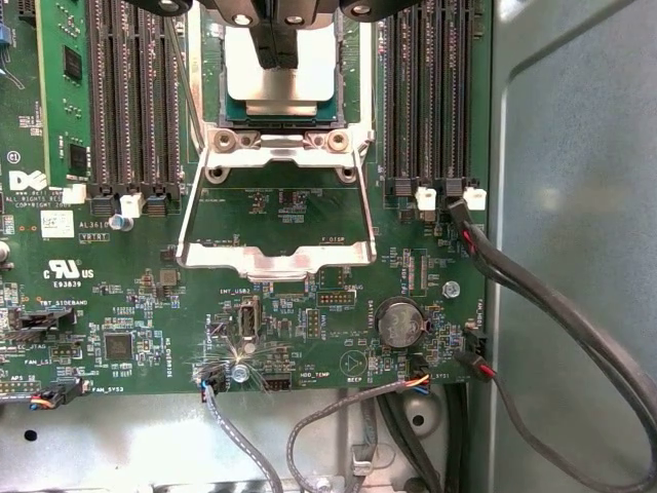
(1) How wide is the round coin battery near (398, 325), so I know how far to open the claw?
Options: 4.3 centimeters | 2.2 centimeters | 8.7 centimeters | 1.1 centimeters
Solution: 2.2 centimeters
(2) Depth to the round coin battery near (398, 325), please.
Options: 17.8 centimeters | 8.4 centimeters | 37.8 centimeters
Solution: 17.8 centimeters
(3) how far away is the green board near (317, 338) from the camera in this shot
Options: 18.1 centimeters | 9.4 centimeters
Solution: 18.1 centimeters
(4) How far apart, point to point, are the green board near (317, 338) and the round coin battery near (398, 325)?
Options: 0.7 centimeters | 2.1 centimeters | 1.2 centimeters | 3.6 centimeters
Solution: 3.6 centimeters
